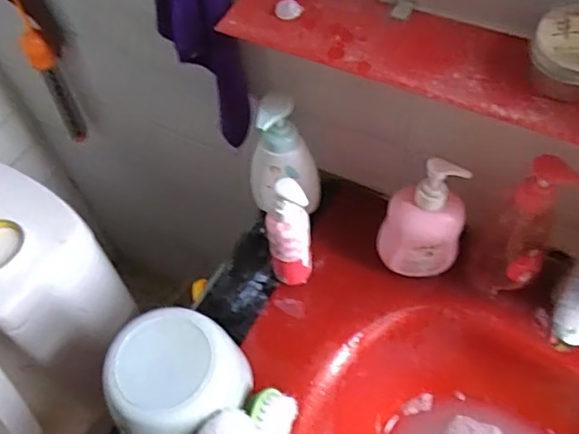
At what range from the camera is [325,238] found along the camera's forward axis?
710 mm

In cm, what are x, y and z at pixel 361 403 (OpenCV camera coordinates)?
(8.5, 22.1, 64.1)

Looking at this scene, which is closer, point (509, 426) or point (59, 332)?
point (509, 426)

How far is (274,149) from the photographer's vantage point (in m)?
0.630

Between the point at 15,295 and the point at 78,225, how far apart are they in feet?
0.400

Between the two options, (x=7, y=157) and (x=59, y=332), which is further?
(x=7, y=157)

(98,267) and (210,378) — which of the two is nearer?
(210,378)

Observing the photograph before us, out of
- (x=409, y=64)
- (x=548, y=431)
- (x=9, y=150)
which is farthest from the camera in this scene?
(x=9, y=150)

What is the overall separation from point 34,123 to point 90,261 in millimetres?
570

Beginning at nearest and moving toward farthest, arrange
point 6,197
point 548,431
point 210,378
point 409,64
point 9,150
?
1. point 409,64
2. point 210,378
3. point 548,431
4. point 6,197
5. point 9,150

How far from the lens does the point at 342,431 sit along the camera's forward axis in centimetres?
62.7

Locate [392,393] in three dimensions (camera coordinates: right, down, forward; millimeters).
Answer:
(126, 216, 662)

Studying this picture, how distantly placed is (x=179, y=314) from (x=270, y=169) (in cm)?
20.7

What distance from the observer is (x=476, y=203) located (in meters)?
0.625

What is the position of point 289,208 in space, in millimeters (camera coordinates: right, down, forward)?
(0, -9, 569)

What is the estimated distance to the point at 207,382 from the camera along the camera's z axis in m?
0.516

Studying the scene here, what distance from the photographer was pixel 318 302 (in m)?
0.658

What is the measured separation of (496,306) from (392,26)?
1.184ft

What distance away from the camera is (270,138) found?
62.3 centimetres

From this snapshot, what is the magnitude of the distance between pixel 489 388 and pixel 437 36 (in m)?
0.431

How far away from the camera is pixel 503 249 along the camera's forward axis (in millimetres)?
603

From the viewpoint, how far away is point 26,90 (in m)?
1.154

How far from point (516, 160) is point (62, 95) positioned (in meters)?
0.766
